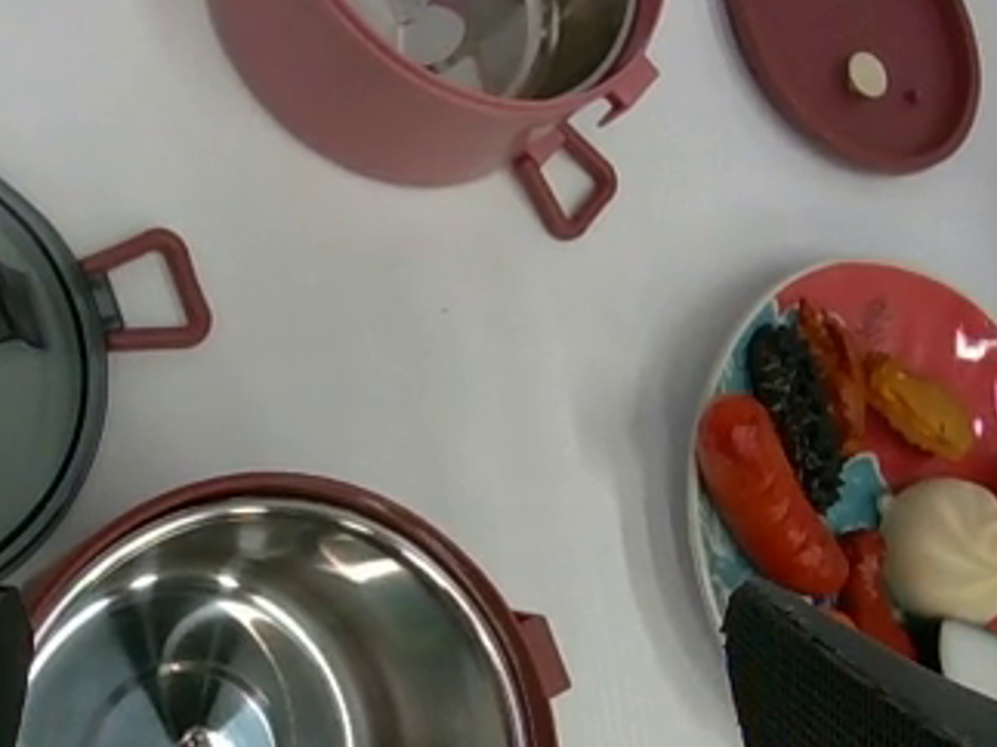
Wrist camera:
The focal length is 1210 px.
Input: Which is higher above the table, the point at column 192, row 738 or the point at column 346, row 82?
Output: point at column 346, row 82
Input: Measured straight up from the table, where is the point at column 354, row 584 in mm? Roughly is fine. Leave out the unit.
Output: 63
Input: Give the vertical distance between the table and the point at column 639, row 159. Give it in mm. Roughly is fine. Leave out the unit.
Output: 0
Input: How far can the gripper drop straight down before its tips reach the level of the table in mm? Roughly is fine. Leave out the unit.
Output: 220
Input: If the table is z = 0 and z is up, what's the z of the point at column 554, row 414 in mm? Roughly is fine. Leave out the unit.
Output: 0
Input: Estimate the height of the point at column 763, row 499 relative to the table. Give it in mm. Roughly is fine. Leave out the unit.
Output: 40
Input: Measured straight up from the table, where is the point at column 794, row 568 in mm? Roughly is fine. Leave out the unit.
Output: 30
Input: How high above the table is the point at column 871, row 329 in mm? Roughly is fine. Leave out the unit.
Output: 16
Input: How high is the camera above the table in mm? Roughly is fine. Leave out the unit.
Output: 356
